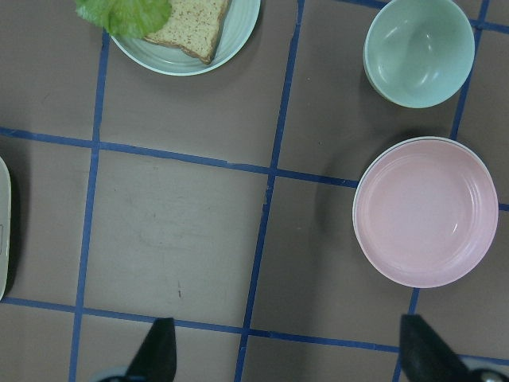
- How far to the side of the end effector does the pale pink plate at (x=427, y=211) lie (inches)? Roughly is fine.
- Right: 9 inches.
- What's the approach-axis offset to the pale pink plate from the fingertips (inches)? Roughly is fine.
- Approx. 15 inches.
